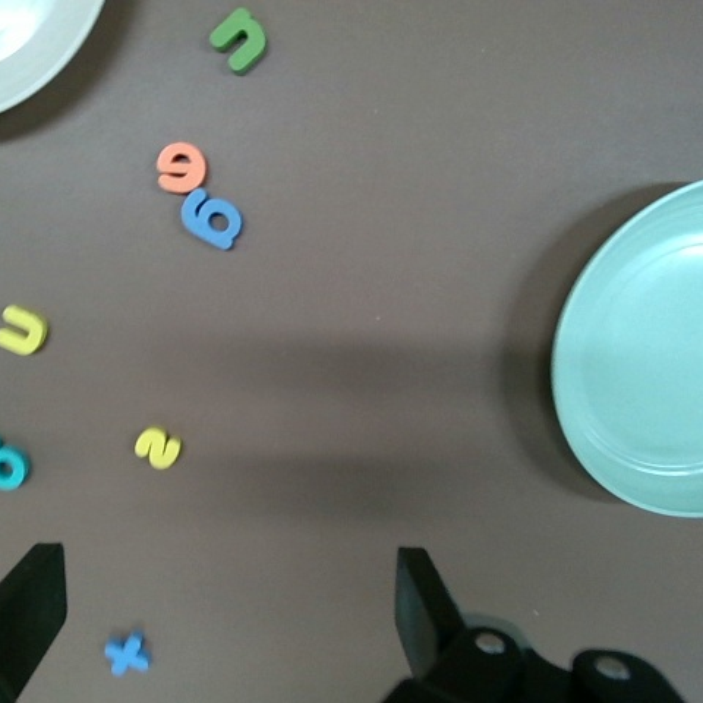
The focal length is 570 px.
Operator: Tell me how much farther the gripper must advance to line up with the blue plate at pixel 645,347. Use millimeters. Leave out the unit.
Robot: 174
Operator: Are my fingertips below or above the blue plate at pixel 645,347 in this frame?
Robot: below
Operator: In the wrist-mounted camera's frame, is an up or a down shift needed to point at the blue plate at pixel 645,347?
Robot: up
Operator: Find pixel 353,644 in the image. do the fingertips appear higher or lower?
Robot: higher
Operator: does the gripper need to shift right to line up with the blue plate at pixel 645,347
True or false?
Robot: true
